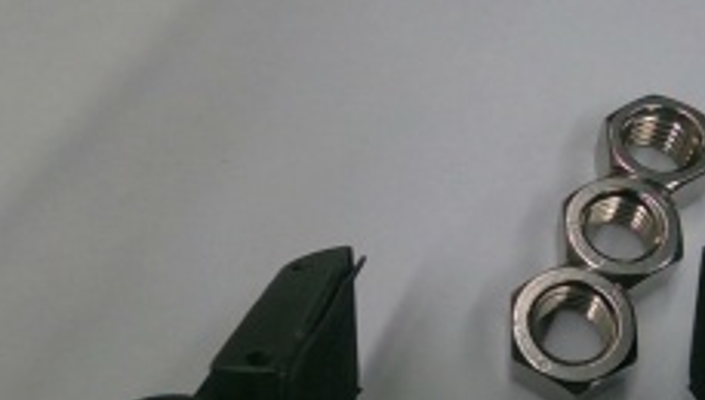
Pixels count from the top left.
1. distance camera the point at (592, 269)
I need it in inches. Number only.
4.4
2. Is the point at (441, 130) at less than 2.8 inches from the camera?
no
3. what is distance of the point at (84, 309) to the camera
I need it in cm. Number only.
13.4
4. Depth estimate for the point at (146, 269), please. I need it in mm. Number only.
136
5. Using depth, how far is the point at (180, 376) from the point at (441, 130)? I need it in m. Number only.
0.071
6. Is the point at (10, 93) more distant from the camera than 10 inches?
no
